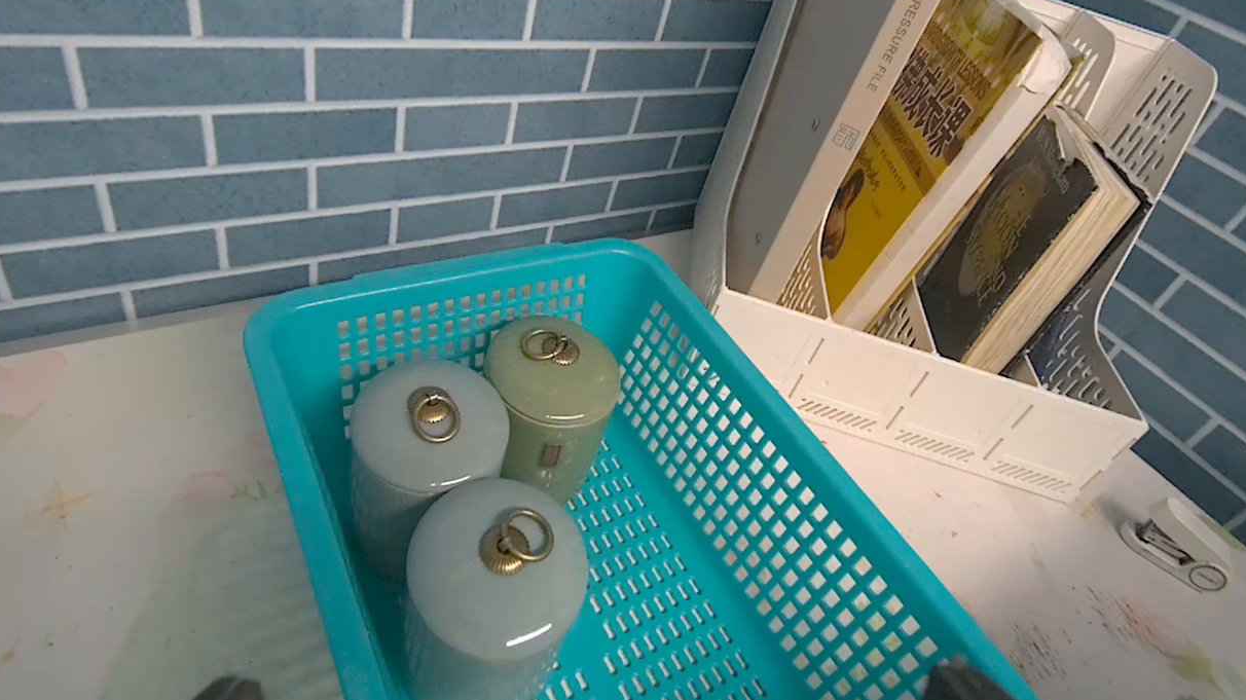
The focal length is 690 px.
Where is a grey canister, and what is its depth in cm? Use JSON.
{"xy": [495, 552], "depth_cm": 29.9}
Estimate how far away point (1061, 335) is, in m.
0.579
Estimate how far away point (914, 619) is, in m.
0.332
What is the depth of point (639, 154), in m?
0.641
